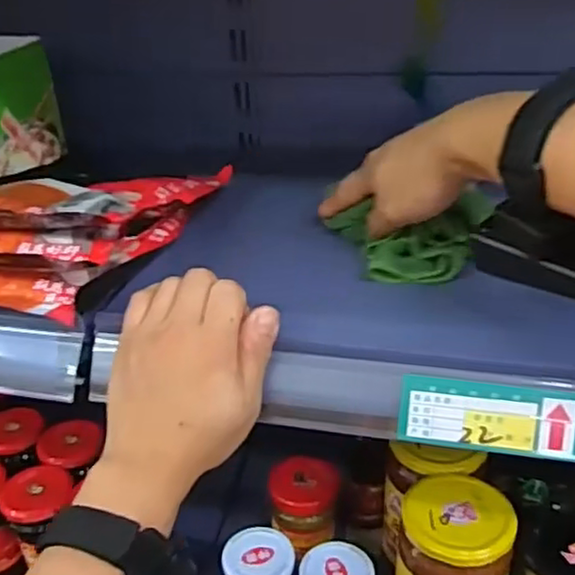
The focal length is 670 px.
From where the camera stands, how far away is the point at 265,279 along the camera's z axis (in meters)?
0.487

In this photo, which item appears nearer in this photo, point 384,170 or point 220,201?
point 384,170

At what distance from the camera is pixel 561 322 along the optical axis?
41.4 cm

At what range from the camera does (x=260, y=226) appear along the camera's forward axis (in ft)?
1.743

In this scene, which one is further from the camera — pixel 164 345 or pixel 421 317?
pixel 421 317

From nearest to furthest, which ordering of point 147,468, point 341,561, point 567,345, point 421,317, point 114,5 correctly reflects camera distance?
point 147,468, point 567,345, point 421,317, point 341,561, point 114,5

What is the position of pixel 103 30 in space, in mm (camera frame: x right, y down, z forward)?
(-162, -224, 610)

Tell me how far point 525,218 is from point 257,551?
0.354 meters

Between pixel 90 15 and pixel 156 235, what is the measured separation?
0.227 m

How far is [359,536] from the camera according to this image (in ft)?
2.339

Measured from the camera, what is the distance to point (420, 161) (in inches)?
15.75

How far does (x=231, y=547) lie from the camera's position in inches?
21.65

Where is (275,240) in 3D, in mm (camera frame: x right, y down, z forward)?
(-9, -35, 517)

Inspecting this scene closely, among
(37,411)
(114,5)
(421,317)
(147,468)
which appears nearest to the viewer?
(147,468)

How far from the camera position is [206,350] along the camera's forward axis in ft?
1.183

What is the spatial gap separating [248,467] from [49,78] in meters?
0.494

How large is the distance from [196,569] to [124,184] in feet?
1.165

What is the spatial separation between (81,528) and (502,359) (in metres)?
0.271

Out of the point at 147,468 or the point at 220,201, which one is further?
the point at 220,201

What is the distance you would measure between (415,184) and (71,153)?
370 mm

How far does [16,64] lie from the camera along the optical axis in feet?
1.832

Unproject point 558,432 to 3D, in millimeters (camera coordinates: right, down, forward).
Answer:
(143, 76, 352)

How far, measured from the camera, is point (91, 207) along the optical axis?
0.440 metres
